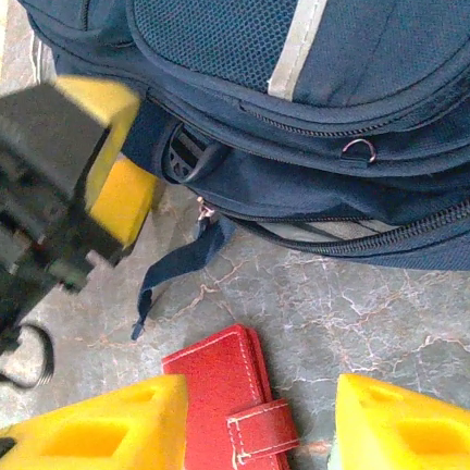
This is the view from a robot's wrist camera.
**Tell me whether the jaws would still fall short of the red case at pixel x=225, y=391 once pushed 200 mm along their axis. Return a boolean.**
false

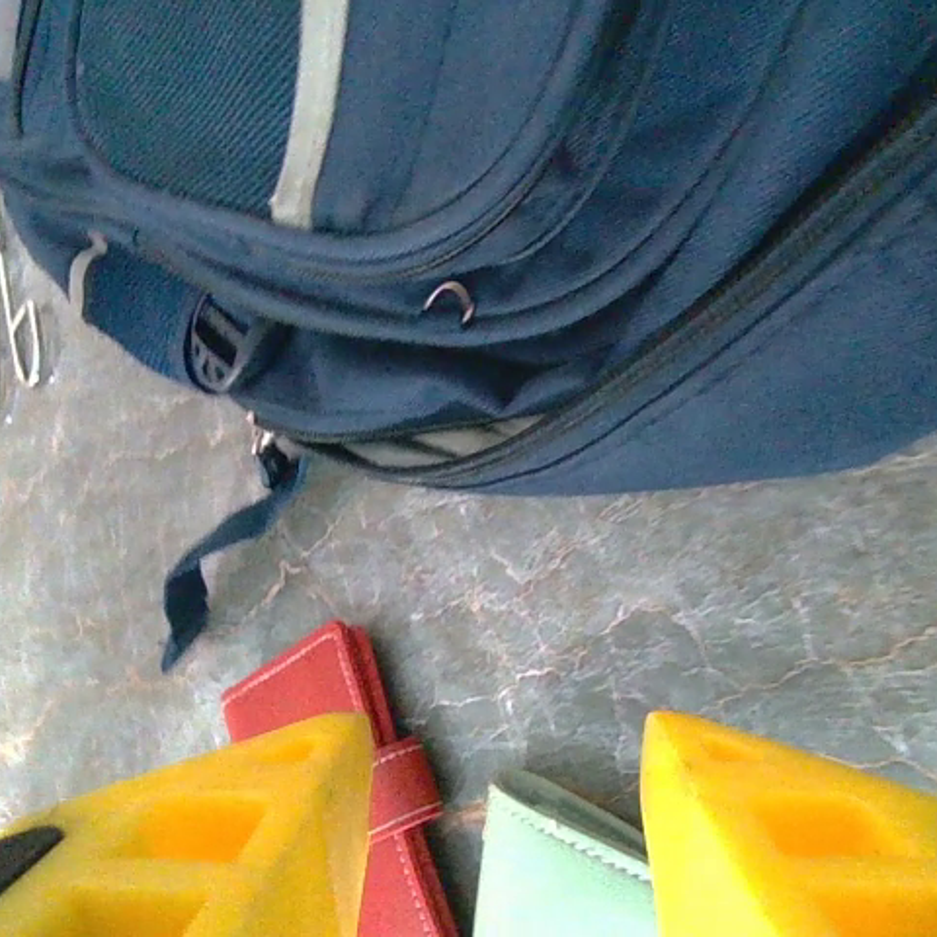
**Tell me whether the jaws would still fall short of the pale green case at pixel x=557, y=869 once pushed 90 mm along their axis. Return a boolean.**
false

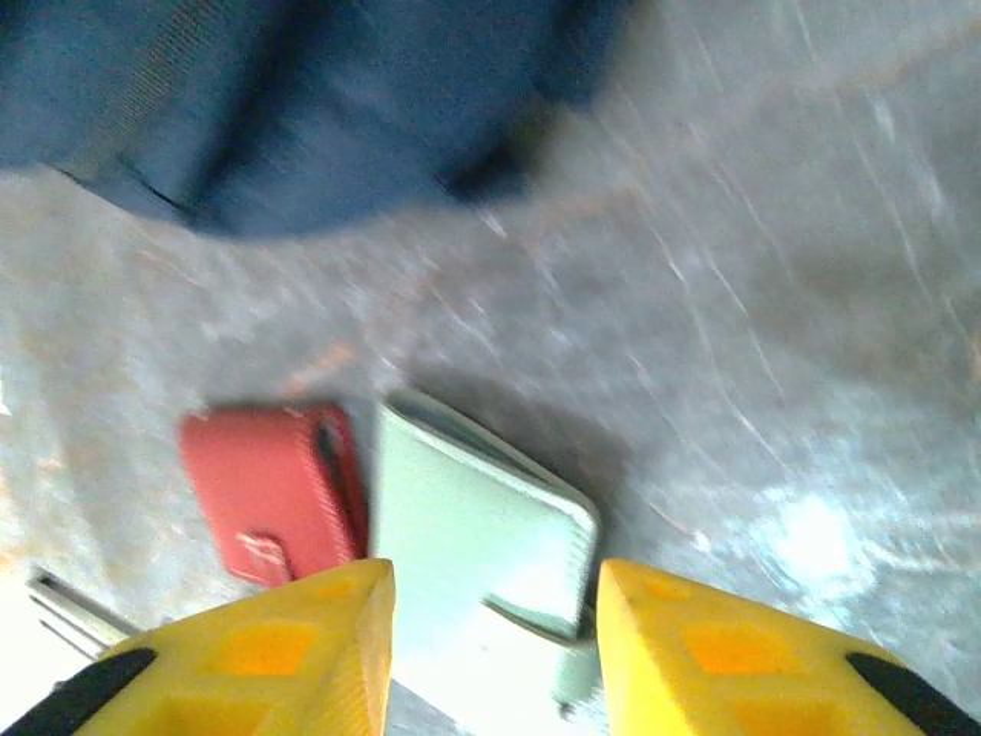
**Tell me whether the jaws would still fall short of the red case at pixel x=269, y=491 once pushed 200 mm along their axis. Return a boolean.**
false

